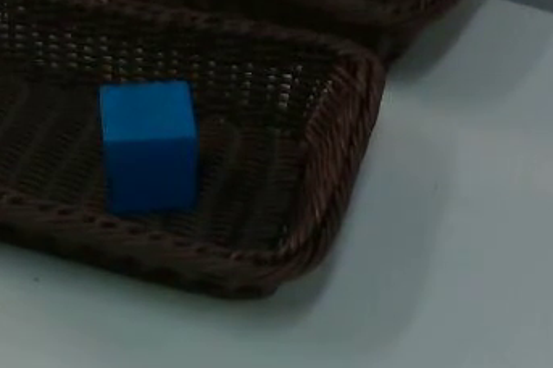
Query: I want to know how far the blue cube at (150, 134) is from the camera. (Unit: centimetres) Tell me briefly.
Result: The blue cube at (150, 134) appears at a camera distance of 51.1cm.
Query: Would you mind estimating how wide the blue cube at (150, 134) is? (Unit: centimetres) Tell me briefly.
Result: The real-world width of the blue cube at (150, 134) is close to 4.9cm.
